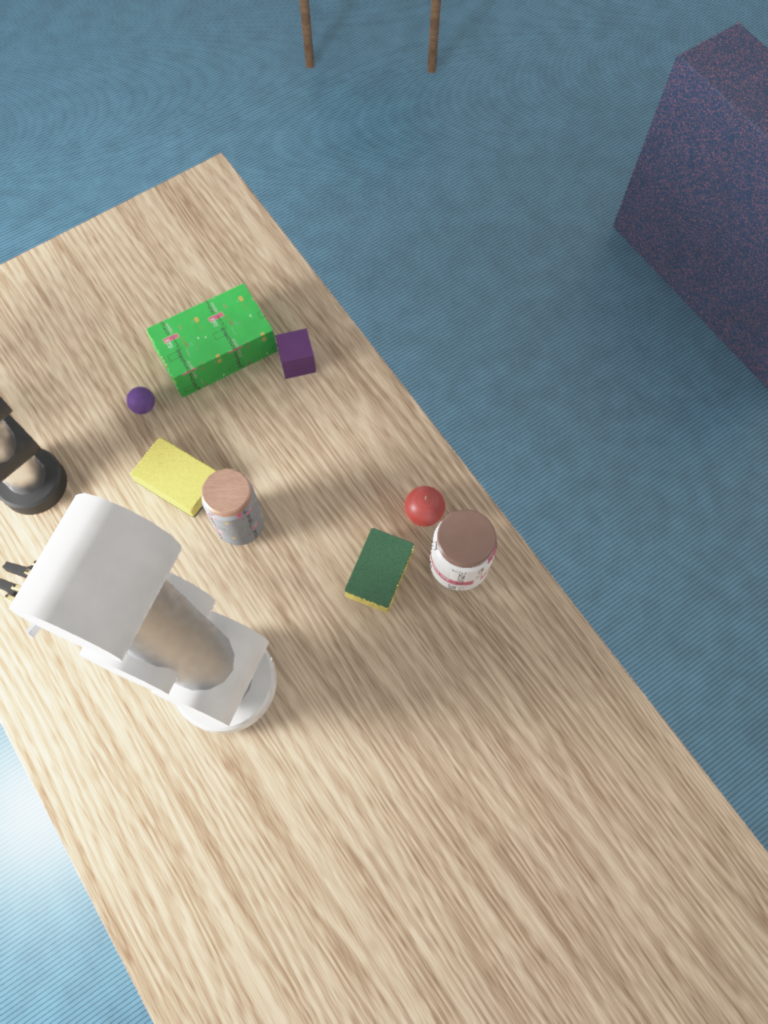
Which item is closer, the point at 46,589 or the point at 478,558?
the point at 46,589

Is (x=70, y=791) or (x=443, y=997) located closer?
(x=443, y=997)

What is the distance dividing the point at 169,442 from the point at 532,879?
2.605 ft

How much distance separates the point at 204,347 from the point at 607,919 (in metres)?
0.972

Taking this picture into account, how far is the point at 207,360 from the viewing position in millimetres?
1294

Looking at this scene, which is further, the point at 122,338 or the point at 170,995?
the point at 122,338

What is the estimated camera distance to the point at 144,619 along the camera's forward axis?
782 millimetres

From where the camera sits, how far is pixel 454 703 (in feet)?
3.849

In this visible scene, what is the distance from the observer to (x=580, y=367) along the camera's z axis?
228.0 cm

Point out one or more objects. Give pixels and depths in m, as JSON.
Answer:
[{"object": "block", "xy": [296, 353], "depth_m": 1.313}, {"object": "box", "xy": [213, 339], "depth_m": 1.308}]

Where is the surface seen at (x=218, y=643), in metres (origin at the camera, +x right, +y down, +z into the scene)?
(-0.190, 0.151, 0.980)

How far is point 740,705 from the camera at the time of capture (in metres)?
1.961

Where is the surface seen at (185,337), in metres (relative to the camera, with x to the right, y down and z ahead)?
(-0.304, -0.268, 1.309)

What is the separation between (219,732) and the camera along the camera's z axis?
114.3cm

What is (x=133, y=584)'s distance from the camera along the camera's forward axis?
74.0cm

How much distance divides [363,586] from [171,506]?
12.61 inches

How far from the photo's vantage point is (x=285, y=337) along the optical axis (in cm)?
132.3

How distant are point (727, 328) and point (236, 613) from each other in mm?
1653
